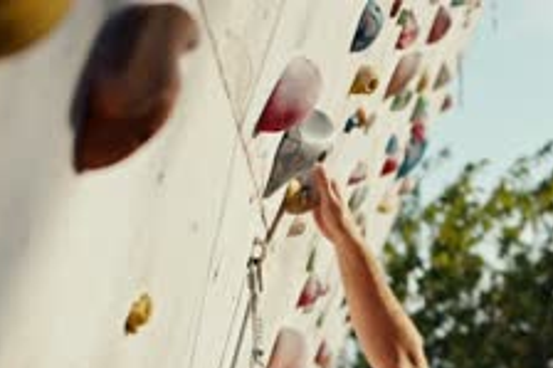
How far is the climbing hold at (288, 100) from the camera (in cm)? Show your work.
Opposite edges: (310, 59), (273, 133)
Real size ≈ 10.5 cm
Apparent size = √((310 − 273)² + (133 − 59)²) = 83 px
Focal length ≈ 1310 px
Distance = focal length × real size ÷ apparent size = 1310 × 10.5 ÷ 83 = 165.7 cm
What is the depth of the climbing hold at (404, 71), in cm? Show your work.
Opposite edges: (417, 50), (394, 96)
Real size ≈ 11.1 cm
Apparent size = √((417 − 394)² + (96 − 50)²) = 51 px
Distance = focal length × real size ÷ apparent size = 1310 × 11.1 ÷ 51 = 285.1 cm
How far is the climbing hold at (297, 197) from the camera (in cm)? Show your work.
Opposite edges: (299, 178), (299, 214)
Real size ≈ 6.0 cm
Apparent size = 214 − 178 = 36 px
Distance = focal length × real size ÷ apparent size = 1310 × 6.0 ÷ 36 = 218.3 cm
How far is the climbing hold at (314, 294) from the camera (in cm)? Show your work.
Opposite edges: (321, 276), (304, 310)
Real size ≈ 8.3 cm
Apparent size = √((321 − 304)² + (310 − 276)²) = 38 px
Distance = focal length × real size ÷ apparent size = 1310 × 8.3 ÷ 38 = 286.1 cm
